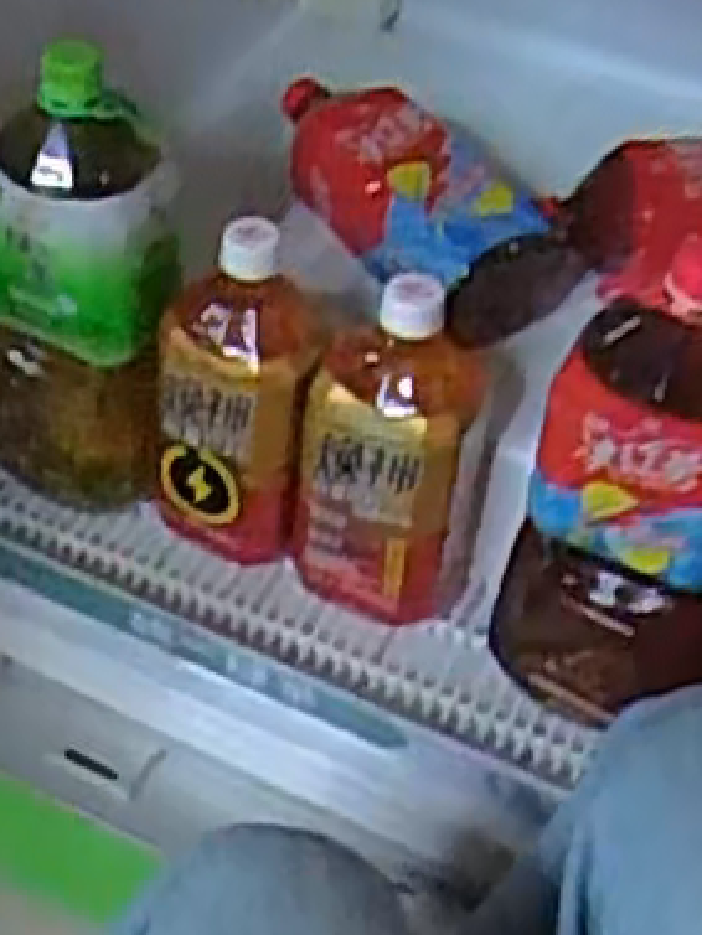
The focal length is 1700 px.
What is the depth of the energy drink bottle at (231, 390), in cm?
97.2
